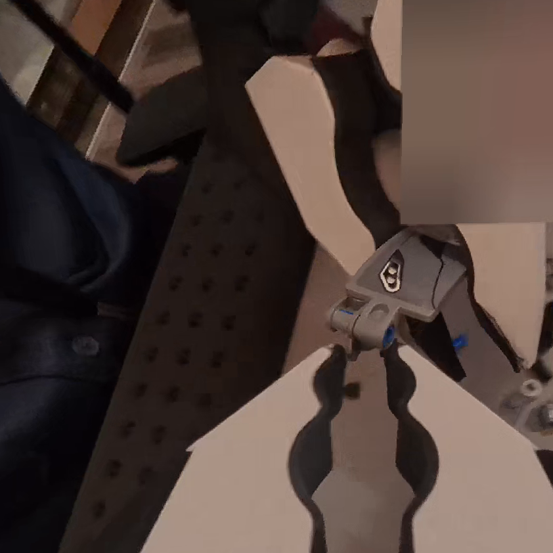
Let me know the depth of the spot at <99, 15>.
228.2 centimeters.
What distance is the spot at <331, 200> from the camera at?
15.5 centimeters.
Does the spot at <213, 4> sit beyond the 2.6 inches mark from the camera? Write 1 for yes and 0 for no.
1
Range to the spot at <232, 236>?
31.4 centimeters.
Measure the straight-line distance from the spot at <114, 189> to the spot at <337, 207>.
25.3 centimeters.
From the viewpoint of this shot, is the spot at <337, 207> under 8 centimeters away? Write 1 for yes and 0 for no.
0
